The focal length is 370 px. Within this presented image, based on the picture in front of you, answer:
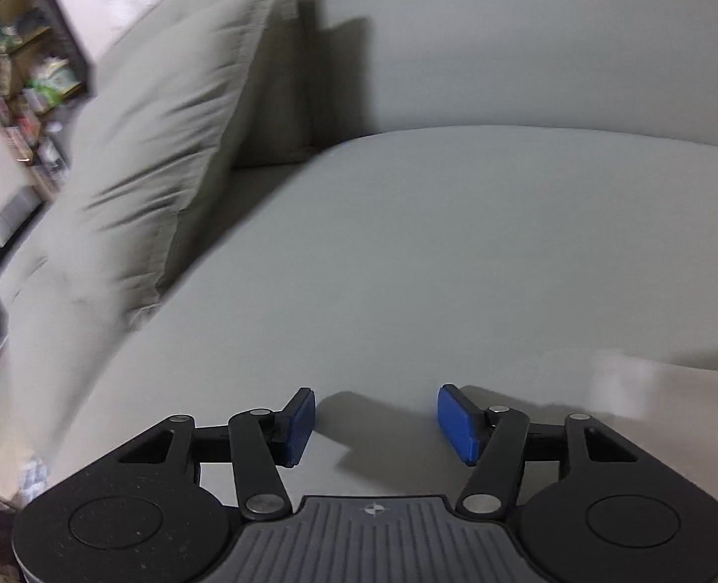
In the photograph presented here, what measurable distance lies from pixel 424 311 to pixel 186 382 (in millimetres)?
162

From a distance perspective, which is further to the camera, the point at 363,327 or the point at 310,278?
the point at 310,278

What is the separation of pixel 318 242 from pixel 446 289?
126mm

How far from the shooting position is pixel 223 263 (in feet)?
1.084

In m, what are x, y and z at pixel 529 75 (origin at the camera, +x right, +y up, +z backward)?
(0.188, 0.248, -0.334)

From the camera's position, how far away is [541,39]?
306mm

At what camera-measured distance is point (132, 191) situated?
1.201 ft

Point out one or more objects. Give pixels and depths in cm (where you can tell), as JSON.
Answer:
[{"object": "white garment", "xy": [682, 435], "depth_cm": 9.6}, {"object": "cluttered shelf", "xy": [25, 56]}, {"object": "grey sofa seat", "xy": [473, 255], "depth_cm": 22.2}]

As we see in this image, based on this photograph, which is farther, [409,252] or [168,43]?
[168,43]

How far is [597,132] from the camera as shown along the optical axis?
28.4 centimetres

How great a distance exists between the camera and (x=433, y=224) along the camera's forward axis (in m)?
0.259

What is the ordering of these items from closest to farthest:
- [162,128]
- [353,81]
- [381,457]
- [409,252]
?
[381,457] < [409,252] < [162,128] < [353,81]

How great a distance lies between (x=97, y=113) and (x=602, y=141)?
0.770m

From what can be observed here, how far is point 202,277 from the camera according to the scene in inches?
12.88

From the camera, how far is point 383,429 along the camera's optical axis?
0.156 m

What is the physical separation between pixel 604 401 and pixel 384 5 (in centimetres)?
52.1

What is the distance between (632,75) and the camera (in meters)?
0.260

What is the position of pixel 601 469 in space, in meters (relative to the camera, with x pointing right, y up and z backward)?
(0.052, -0.038, -0.060)
